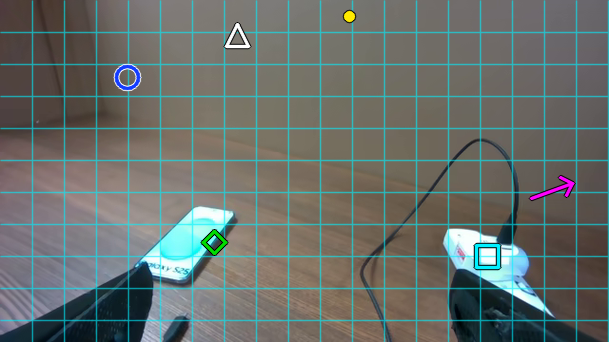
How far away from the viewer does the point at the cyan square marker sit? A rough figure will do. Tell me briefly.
Somewhere near 331 mm.
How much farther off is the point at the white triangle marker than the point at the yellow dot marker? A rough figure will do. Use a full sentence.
The point at the white triangle marker sits 118 mm further back.
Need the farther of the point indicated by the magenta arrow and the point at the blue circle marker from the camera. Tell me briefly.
The point at the blue circle marker.
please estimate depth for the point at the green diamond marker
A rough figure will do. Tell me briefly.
400 mm from the camera.
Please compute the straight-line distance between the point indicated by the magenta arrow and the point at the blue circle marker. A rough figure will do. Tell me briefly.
Approximately 1058 mm.
